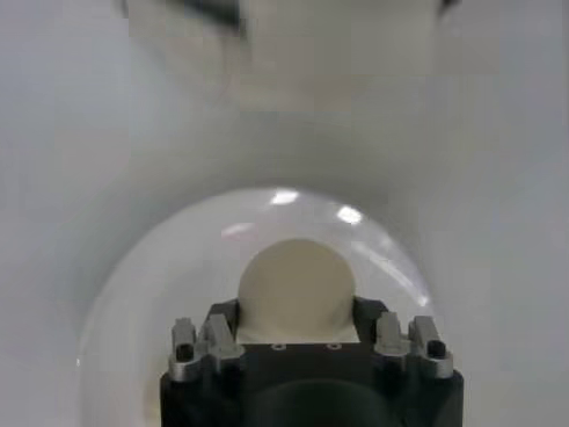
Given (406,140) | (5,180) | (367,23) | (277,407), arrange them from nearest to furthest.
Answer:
(277,407)
(367,23)
(5,180)
(406,140)

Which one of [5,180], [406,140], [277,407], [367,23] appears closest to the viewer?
[277,407]

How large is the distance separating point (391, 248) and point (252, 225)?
0.411ft

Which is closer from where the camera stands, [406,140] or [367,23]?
[367,23]

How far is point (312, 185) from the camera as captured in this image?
352 mm

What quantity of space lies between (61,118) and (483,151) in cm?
38.9

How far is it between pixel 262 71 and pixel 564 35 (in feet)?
1.321

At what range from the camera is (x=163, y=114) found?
12.97 inches

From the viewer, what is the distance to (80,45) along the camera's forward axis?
318 millimetres

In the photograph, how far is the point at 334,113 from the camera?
356 mm

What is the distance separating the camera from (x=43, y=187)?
312mm

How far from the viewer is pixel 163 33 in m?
0.328

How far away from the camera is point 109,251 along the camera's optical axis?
0.321m

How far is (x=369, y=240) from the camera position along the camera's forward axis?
34.0 centimetres

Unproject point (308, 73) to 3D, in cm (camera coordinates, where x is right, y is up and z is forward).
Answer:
(1.0, 5.7, 15.8)

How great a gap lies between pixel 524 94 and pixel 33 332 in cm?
50.7

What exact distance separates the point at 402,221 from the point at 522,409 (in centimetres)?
23.6

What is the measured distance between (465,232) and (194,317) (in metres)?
0.270

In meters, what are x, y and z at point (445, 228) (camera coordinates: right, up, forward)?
(0.157, -0.014, 0.373)

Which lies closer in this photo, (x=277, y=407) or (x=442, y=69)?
(x=277, y=407)

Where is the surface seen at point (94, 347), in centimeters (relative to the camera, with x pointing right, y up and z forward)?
(-15.3, -10.8, 30.2)

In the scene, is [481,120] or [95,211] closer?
[95,211]

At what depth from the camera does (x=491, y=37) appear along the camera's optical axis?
1.257ft
